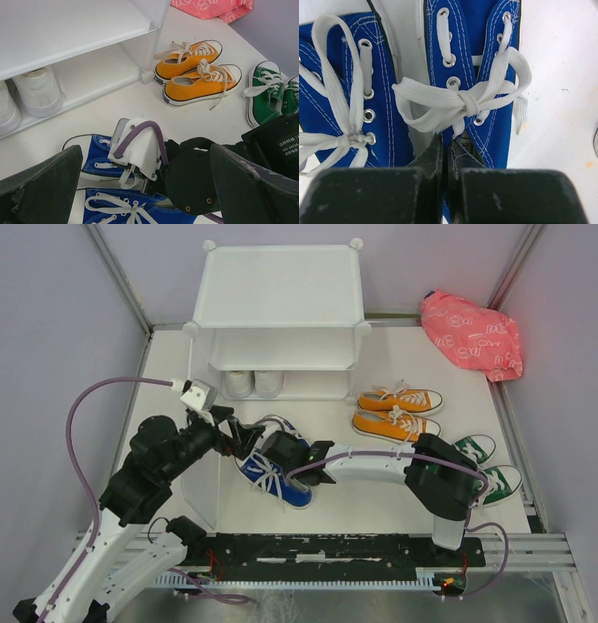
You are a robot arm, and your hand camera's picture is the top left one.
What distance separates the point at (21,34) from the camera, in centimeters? Approximately 37.6 cm.
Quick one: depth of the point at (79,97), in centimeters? Approximately 50.8 cm.
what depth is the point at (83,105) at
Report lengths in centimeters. Somewhere near 50.6 cm.
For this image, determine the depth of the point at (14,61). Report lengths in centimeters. Close to 34.4 cm.
